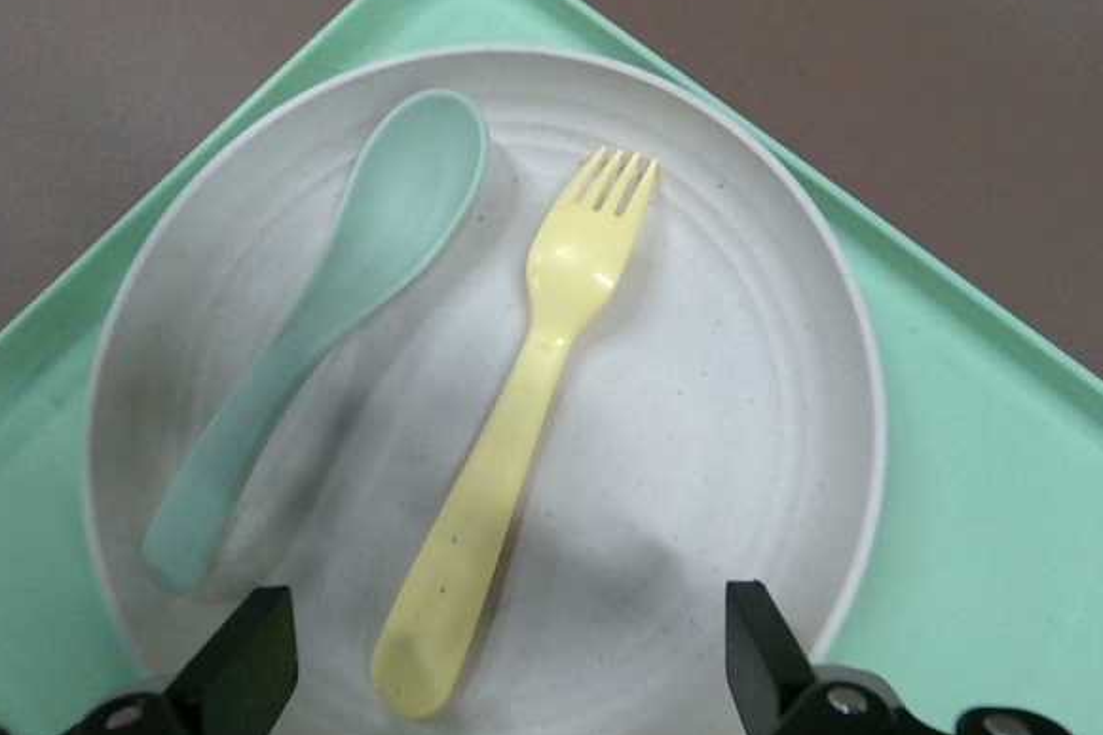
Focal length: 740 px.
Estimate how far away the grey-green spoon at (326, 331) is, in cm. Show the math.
Physical size ≈ 14.5 cm
Edge pixels: (176, 589), (462, 98)
Size in pixels = √((462 - 176)² + (589 - 98)²) = 568 px
Distance from the camera = focal length · physical size / size in pixels = 740 · 14.5 / 568 = 18.9 cm
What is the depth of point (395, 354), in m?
0.205
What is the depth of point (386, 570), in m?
0.191
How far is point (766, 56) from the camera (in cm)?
23.1
